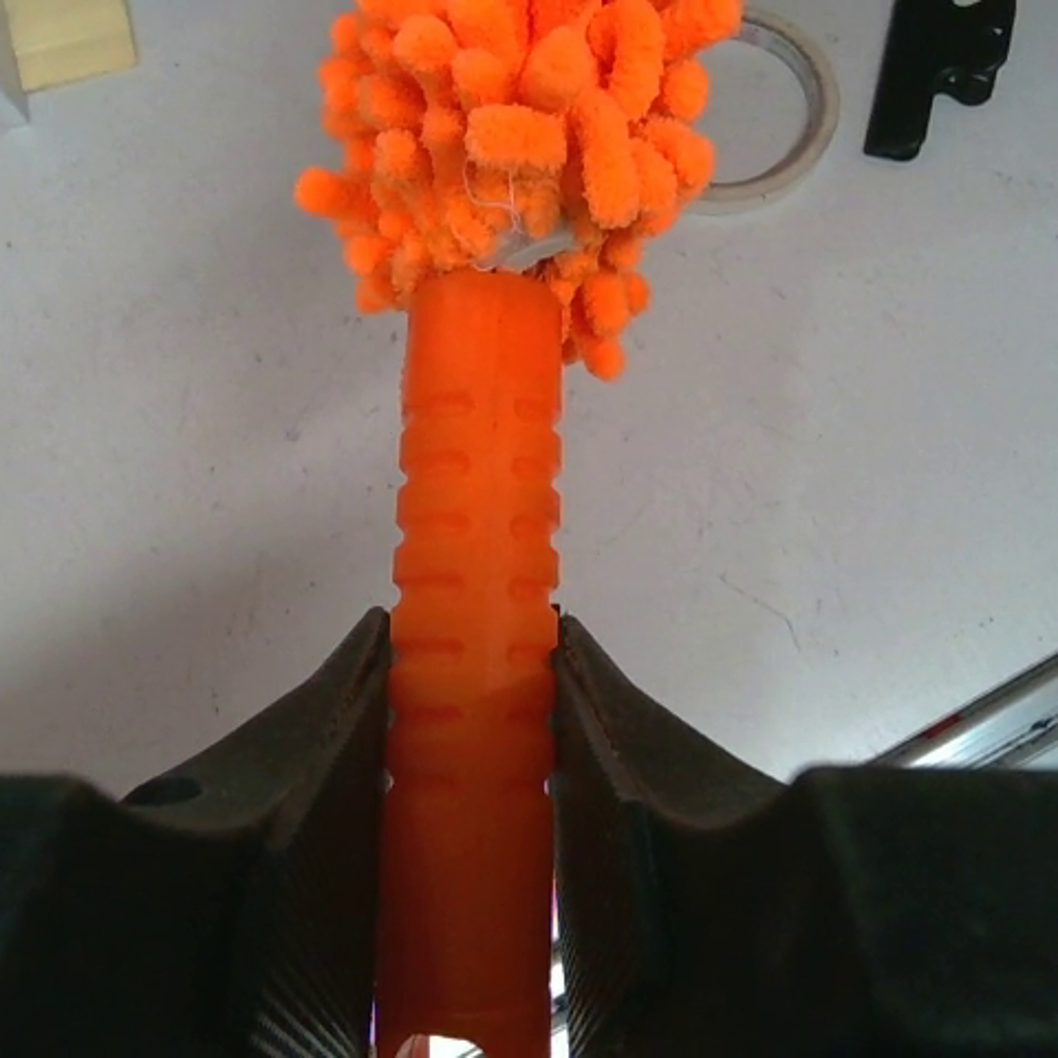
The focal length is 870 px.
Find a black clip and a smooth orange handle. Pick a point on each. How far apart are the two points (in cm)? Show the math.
Black clip: pixel (946, 45), depth ≈ 34.1 cm
Smooth orange handle: pixel (466, 836), depth ≈ 12.0 cm
Offset across the image ≈ 30.1 cm
Depth offset = 34.1 − 12.0 = 22.1 cm
Straight-line distance = √(offset across the image² + depth offset²) = √(30.1² + 22.1²) = 37.3 cm
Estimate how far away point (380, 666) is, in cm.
11.8
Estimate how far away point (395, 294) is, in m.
0.15
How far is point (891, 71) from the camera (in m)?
0.34
